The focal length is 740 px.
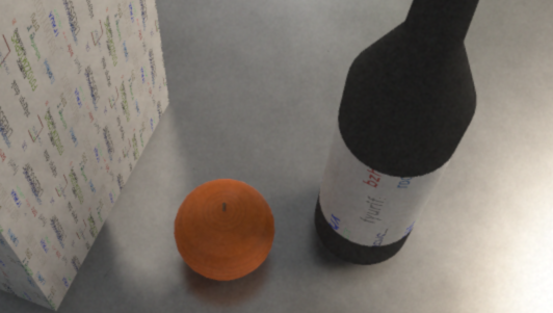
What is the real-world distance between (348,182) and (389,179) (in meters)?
0.037

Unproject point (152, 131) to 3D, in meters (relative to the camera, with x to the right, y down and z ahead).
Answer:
(-0.102, -0.021, 0.609)

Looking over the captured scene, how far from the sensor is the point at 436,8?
339 millimetres

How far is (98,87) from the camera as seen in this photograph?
0.467 meters

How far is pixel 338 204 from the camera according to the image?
1.650ft

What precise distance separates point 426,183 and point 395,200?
0.024m

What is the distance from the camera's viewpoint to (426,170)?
43.1cm

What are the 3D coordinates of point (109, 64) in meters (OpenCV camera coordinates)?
(-0.106, -0.058, 0.472)

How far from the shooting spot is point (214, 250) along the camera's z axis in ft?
1.658

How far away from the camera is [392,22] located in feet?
2.233

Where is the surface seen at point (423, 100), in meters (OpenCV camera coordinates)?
(0.077, -0.029, 0.384)

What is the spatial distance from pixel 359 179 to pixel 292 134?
0.170 metres

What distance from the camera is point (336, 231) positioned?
0.536m

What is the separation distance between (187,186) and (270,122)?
0.296 feet

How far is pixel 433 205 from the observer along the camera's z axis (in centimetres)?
59.4

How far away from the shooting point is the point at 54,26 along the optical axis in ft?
1.257
